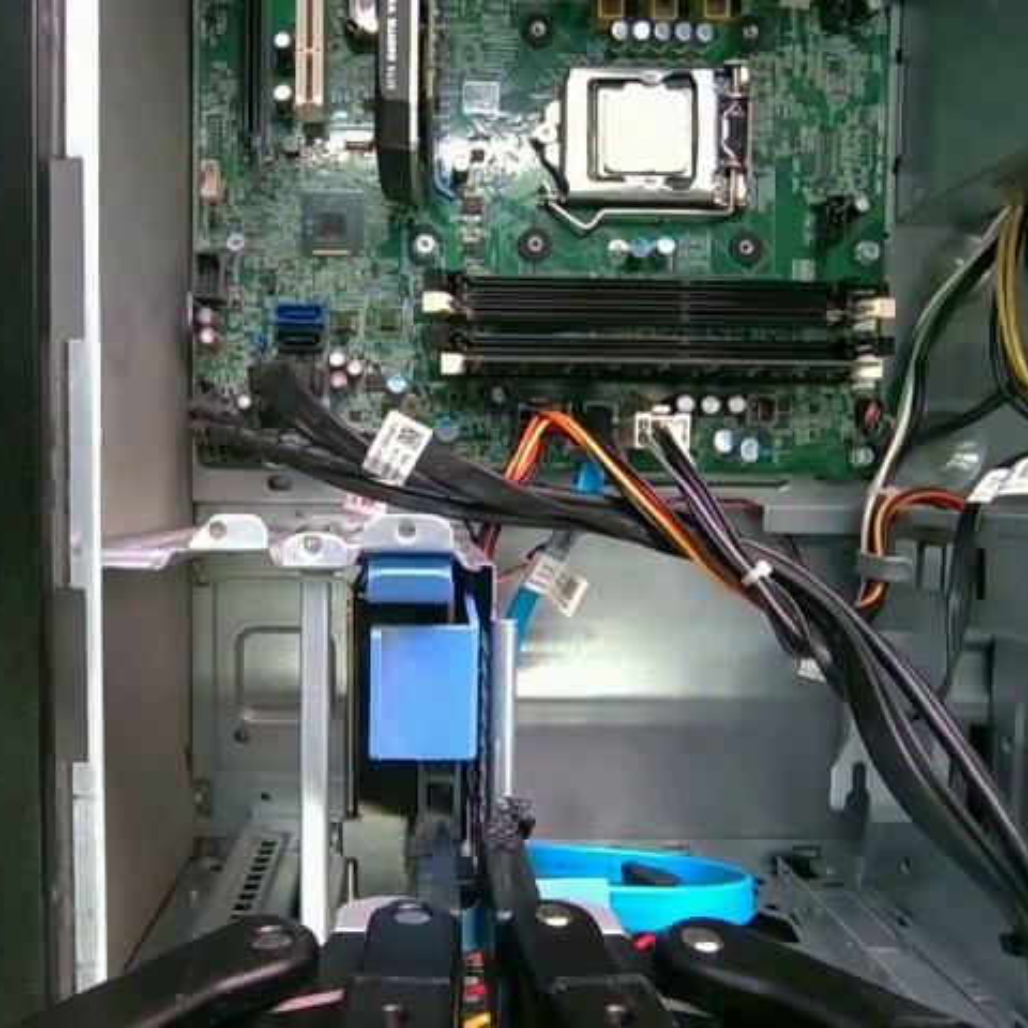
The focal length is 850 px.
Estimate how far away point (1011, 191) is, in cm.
27.6
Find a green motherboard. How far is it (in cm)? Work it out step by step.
Pixel: (298, 225)
Opposite edges: (195, 238), (881, 238)
Size in the image = 881 - 195 = 686 px
Real size ≈ 24.4 cm
Distance from the camera = focal length · real size / size in the image = 850 · 24.4 / 686 = 30.2 cm
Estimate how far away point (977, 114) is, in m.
0.266
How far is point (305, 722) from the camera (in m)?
0.167
